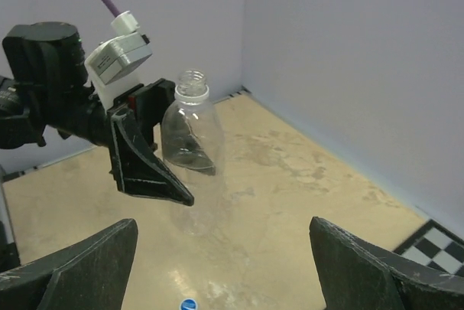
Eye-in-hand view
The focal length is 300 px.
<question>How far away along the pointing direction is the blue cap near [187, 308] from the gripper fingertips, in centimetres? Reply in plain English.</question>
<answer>In the pointing direction, the distance still to close between the jaws and the blue cap near [187, 308] is 8 cm.</answer>
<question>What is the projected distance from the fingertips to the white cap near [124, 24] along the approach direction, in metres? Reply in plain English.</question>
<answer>Along the gripper's pointing direction, the white cap near [124, 24] lies ahead of the fingertips by 0.20 m.</answer>
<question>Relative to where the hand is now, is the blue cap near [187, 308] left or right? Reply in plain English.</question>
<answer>The blue cap near [187, 308] is positioned to the gripper's left.</answer>
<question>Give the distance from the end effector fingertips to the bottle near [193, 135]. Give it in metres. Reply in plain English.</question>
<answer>Measured from the fingertips, the bottle near [193, 135] is 0.16 m away.</answer>
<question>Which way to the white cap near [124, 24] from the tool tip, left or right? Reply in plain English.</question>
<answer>Aligning the TCP with the white cap near [124, 24] requires a shift to the left.</answer>
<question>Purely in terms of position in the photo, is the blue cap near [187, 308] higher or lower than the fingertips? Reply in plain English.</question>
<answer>The blue cap near [187, 308] is lower in the photo.</answer>
